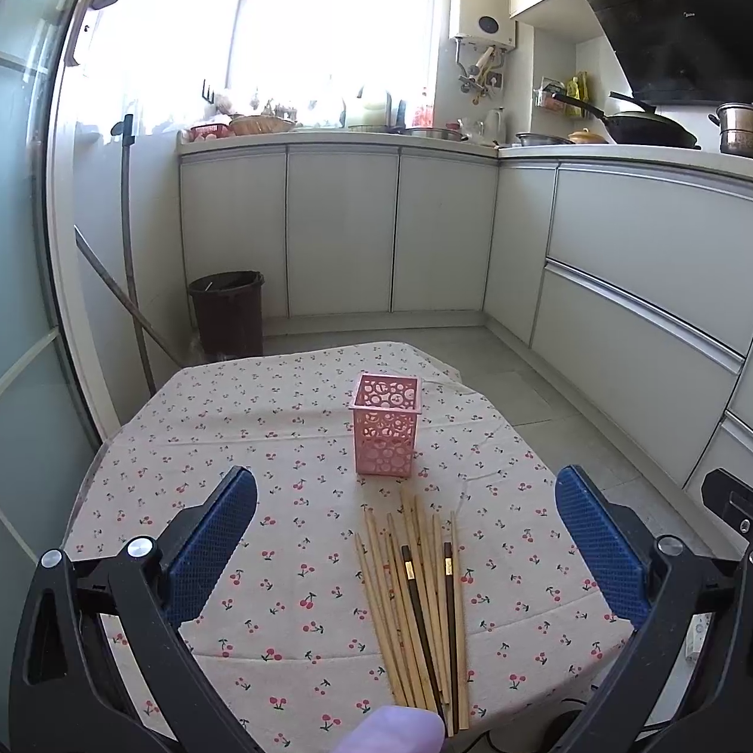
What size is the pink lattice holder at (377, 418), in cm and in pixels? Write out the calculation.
Real size ≈ 12.2 cm
Opposite edges: (381, 475), (387, 375)
Size in the image = √((387 - 381)² + (475 - 375)²) = 100 px
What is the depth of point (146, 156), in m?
0.710
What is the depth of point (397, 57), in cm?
142.2
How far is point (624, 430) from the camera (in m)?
0.818
